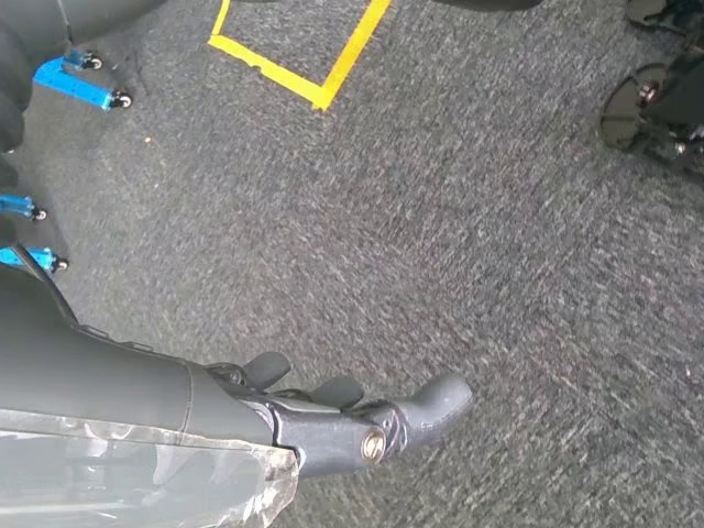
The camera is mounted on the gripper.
depth to the spot at pixel column 272, row 32: 1039 millimetres
depth to the spot at pixel column 630, row 169: 550 millimetres
depth to the spot at pixel column 134, row 165: 1386 millimetres
depth to the spot at pixel column 205, row 114: 1169 millimetres
depth to the spot at pixel column 559, row 262: 581 millimetres
depth to the spot at pixel column 415, row 272: 707 millimetres
